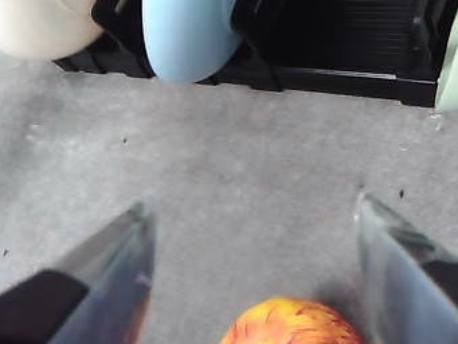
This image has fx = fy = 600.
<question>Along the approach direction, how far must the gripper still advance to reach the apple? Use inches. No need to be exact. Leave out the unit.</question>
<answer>3</answer>
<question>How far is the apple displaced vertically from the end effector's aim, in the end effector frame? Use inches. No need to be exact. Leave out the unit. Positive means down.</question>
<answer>5</answer>
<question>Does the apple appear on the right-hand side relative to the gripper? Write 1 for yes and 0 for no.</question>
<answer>1</answer>
